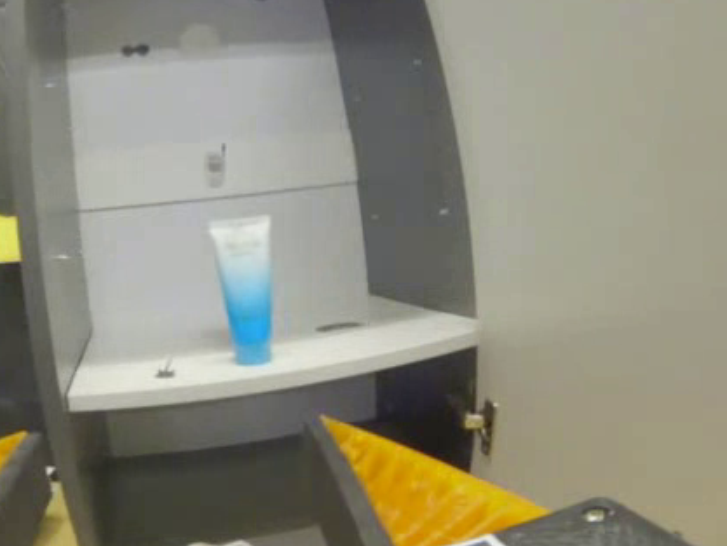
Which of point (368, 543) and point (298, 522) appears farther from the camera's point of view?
point (298, 522)

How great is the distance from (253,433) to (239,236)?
42.1 cm

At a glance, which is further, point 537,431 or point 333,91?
point 333,91

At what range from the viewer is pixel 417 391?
0.699 meters

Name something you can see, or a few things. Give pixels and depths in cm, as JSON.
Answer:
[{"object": "cabinet door", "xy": [626, 105], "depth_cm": 33.5}]

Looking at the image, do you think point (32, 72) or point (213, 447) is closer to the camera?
point (32, 72)

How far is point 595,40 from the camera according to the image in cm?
34.0

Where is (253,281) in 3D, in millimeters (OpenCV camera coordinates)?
(-97, 9, 494)

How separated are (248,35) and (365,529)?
781 millimetres

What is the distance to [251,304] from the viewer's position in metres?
0.498

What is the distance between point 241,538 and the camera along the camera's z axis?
536 millimetres

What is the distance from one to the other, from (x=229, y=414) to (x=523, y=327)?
45.1 cm

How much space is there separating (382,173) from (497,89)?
282 millimetres

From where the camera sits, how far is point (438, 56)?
0.523 metres

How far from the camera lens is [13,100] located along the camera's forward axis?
347 millimetres

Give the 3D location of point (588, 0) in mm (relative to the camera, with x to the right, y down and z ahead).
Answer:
(178, -196, 332)

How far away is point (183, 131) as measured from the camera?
70.1cm

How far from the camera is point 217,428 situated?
746 mm
